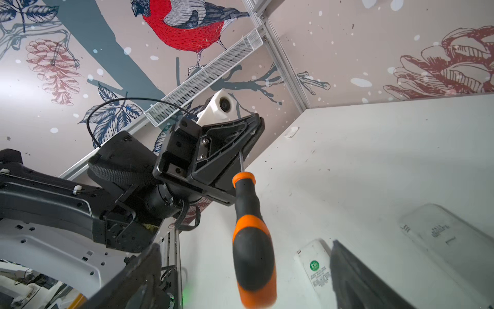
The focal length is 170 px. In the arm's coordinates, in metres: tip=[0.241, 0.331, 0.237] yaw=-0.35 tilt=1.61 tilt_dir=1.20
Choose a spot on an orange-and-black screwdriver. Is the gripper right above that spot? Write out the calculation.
Orange-and-black screwdriver: at (254, 264)
Where the gripper would land: (246, 253)
Error right in the image: about 0.001 m
Error up in the image: about -0.004 m
Image right, in the arm's axes = (cos(yaw), sin(yaw)) = (cos(-0.35), sin(-0.35)) = (0.939, -0.343)
Image up, in the arm's axes = (-sin(yaw), cos(yaw)) = (0.343, 0.939)
Move = error right * image right + error up * image up = 0.001 * (0.939, -0.343) + (-0.004) * (0.343, 0.939) = (0.000, -0.004) m
New position = tip + move = (0.241, 0.331) + (0.000, -0.004) = (0.241, 0.327) m
Length of the move = sqrt(0.000^2 + (-0.004)^2) = 0.004 m
Lined up (within 0.02 m)? 0.004 < 0.02, so yes
